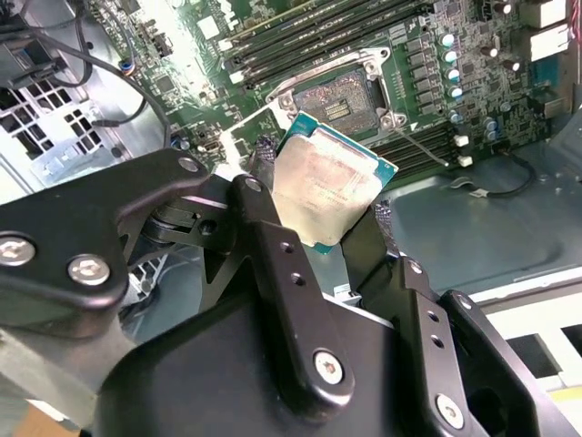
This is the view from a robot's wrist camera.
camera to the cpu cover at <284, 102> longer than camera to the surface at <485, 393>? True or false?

True

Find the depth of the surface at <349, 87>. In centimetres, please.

The camera is 28.5 centimetres from the surface at <349, 87>.

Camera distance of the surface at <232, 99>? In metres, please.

Close to 0.297 metres.

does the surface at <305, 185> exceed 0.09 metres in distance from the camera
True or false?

True

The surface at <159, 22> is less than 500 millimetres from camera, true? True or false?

True

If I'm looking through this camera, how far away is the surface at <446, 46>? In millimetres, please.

266 millimetres or so.

